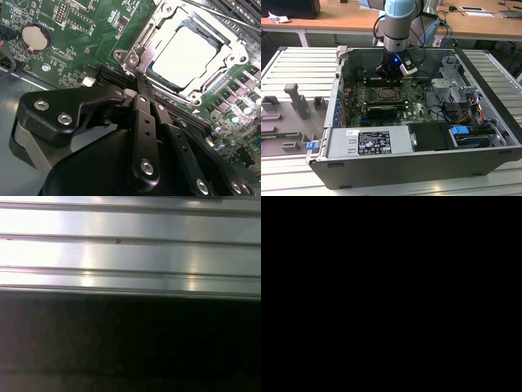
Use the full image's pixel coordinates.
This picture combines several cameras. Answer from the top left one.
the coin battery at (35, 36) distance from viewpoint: 131 mm.
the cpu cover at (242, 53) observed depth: 137 mm.
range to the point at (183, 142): 89 mm.
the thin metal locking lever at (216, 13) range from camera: 121 mm.
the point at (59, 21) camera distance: 129 mm.
